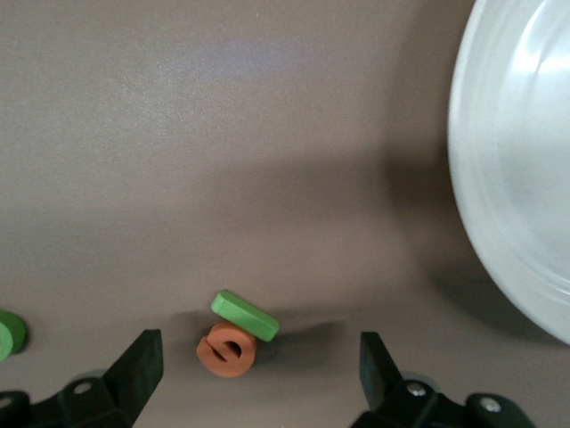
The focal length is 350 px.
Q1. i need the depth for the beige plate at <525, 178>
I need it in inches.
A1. Approx. 5.5 inches

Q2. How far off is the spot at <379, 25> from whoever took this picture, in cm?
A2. Approx. 13.7 centimeters

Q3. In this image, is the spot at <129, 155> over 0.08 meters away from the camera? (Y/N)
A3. Y

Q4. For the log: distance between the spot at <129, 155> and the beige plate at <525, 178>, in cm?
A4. Approx. 16.8 centimeters

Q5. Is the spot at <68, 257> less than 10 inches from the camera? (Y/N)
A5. Y

